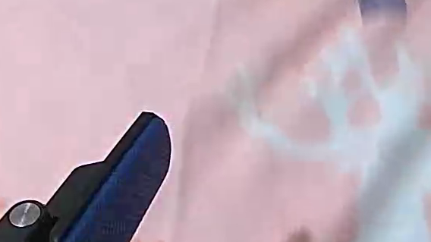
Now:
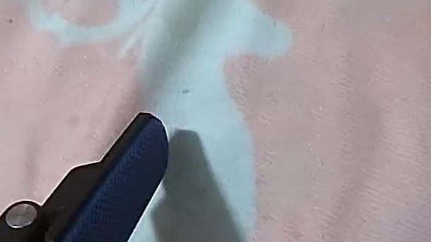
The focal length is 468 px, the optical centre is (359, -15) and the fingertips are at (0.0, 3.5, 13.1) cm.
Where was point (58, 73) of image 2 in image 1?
[270, 177]
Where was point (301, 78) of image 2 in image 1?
out of view
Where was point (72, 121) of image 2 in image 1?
[285, 221]
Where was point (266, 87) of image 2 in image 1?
out of view
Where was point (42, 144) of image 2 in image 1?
[252, 237]
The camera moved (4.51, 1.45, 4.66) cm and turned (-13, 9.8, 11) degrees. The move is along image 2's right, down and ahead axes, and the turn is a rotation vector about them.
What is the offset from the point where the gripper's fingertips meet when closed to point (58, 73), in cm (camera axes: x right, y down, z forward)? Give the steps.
In image 1: (270, 177)
Lens distortion: too large to triangulate
Estimated depth ≈ 12.4 cm
Right of the camera ≈ -9.5 cm
Down from the camera ≈ 2.8 cm
Offset = (right, down, depth) - fingertips = (-9.5, 2.8, 12.4) - (0.0, 3.5, 13.1) = (-9.5, -0.7, -0.7) cm
Between the fingers? no
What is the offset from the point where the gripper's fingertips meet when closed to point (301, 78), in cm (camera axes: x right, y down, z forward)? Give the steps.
In image 1: out of view, so can't triangulate
Estimated depth ≈ 12.7 cm
Right of the camera = (x - centre x) · depth / focal length = (301 - 359) · 12.7 / 468 = -1.6 cm
Down from the camera = (y - centre y) · depth / focal length = (78 - (-15)) · 12.7 / 468 = 2.5 cm
Offset = (right, down, depth) - fingertips = (-1.6, 2.5, 12.7) - (0.0, 3.5, 13.1) = (-1.6, -1.0, -0.4) cm
Between the fingers? yes
